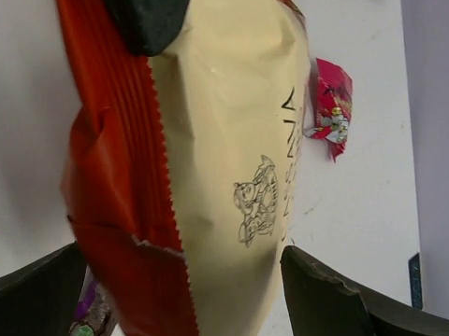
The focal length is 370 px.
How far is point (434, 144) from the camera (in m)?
0.514
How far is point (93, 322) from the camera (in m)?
0.277
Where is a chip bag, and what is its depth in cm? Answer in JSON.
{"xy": [185, 133], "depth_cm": 9.5}
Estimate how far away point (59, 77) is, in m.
0.267
